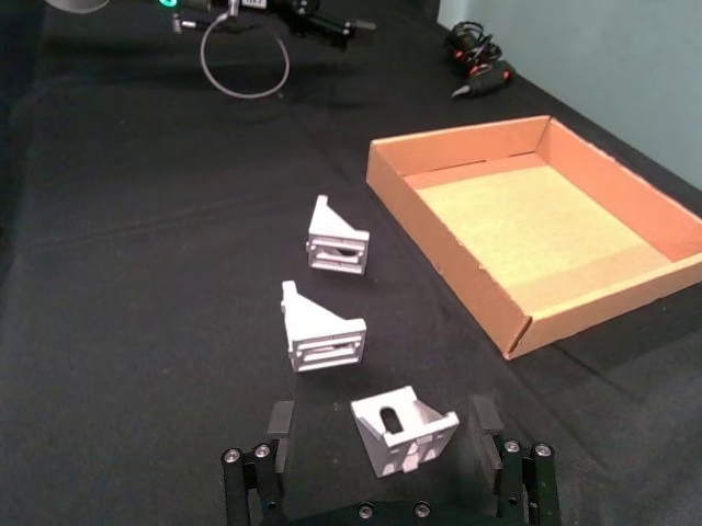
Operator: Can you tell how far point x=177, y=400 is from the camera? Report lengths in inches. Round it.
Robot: 9 in
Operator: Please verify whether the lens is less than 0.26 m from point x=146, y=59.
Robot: no
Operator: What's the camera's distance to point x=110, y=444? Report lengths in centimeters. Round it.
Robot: 21 cm
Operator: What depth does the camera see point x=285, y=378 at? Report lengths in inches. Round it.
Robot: 10 in
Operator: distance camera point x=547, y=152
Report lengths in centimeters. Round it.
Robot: 43 cm
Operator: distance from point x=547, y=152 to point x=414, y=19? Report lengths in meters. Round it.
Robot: 0.44 m
